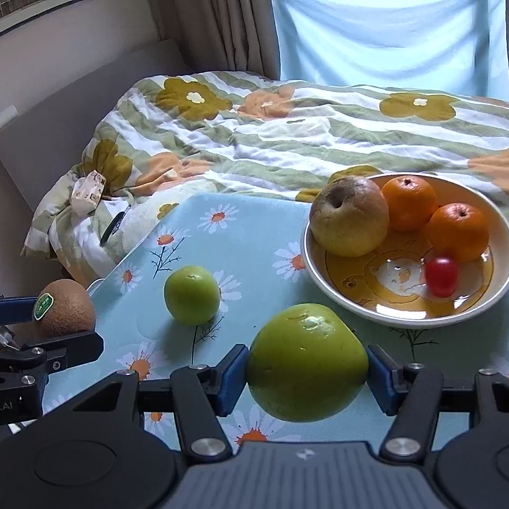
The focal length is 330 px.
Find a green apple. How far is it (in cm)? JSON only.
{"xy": [308, 365], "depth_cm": 11.4}
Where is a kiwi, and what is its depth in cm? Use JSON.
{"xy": [64, 309], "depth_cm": 15.5}
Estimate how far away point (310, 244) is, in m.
0.296
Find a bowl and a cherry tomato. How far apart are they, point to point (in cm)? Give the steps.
Bowl: pixel (382, 285), depth ≈ 28.5 cm
Cherry tomato: pixel (441, 271), depth ≈ 25.5 cm
Difference across the image ≈ 4.5 cm
Depth difference = 28.5 − 25.5 = 3.0 cm
Total distance = √(difference across the image² + depth difference²) = √(4.5² + 3.0²) = 5.4 cm
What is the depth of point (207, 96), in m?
1.191
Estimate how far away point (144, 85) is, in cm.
107.2
